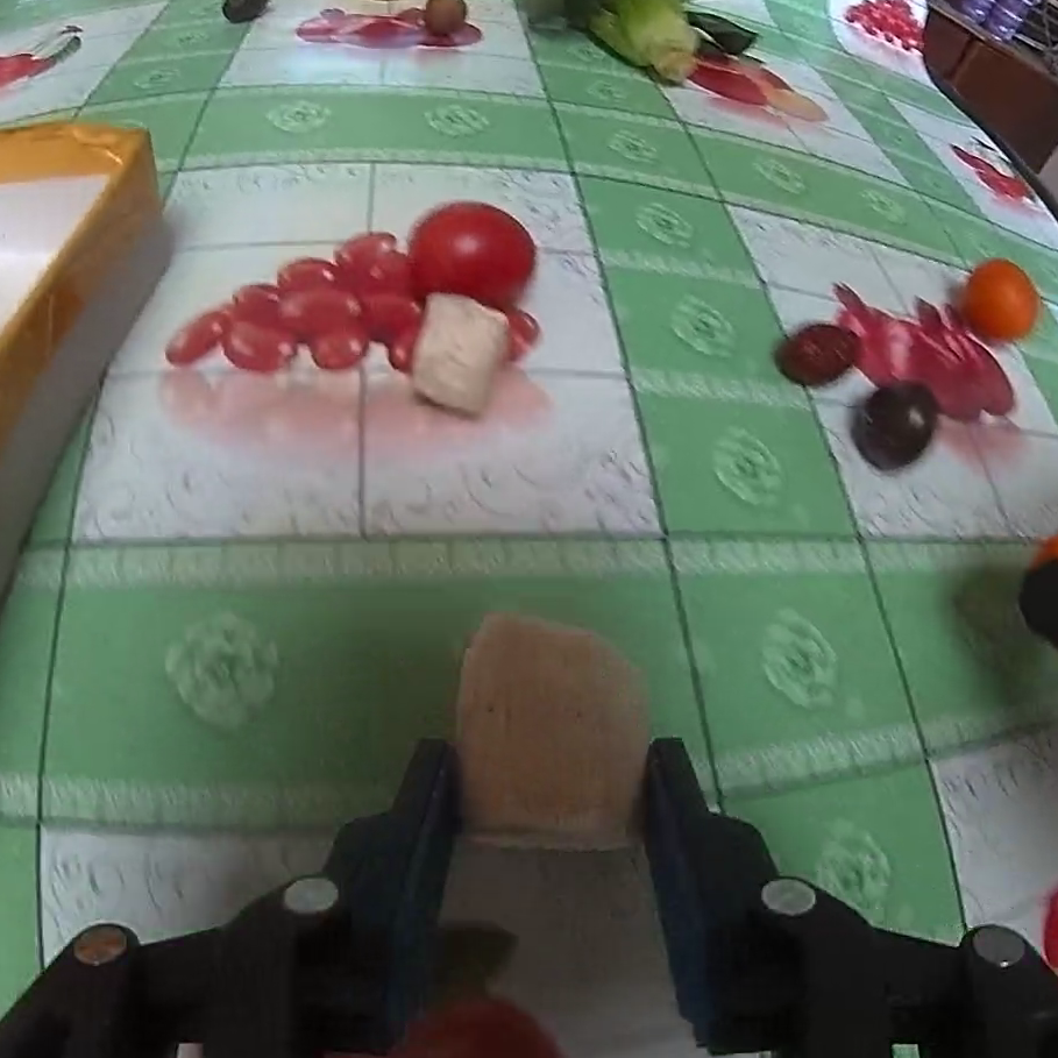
In a left-right flipped copy of this picture, which side would the dark round fruit at (895, 421) be on relative to the pale beige cut block at (553, 705), left or right?
[a] left [b] right
Answer:
[a]
If the dark round fruit at (895, 421) tows the pale beige cut block at (553, 705) behind it, which way is the pair heading in the image, right or left?
[a] left [b] right
Answer:
[b]
Swinging the camera to the left, is the yellow-rimmed tray at (4, 258) lost from view later or earlier than the middle of the current shot?
[a] later [b] earlier
Answer:
[a]
Compared with the dark round fruit at (895, 421), does the pale beige cut block at (553, 705) have more room between it and the photo's top edge?
[a] no [b] yes
Answer:
[b]
If fog creeps into the image from the top edge, which of the pale beige cut block at (553, 705) or the dark round fruit at (895, 421) is swallowed first?
[a] the pale beige cut block [b] the dark round fruit
Answer:
[b]
In a 1x2 grid whose cells are indexed by decreasing x, which cell contains the yellow-rimmed tray at (4, 258), column 0 or column 1?
[a] column 0 [b] column 1
Answer:
[b]
